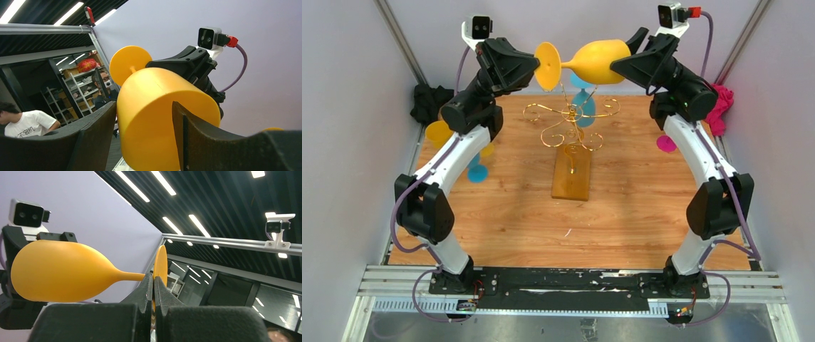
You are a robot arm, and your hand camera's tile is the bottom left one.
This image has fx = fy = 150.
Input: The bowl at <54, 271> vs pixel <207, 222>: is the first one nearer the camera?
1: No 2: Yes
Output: 2
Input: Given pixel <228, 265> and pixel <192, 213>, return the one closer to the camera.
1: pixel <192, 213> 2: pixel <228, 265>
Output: 1
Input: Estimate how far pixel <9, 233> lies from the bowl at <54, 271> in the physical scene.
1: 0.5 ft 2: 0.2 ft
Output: 1
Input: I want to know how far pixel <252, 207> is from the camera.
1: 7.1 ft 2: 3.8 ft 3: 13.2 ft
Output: 1
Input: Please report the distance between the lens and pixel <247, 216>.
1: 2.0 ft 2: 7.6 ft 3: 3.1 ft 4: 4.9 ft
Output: 2
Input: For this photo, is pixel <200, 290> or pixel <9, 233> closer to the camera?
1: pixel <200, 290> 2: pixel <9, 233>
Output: 2
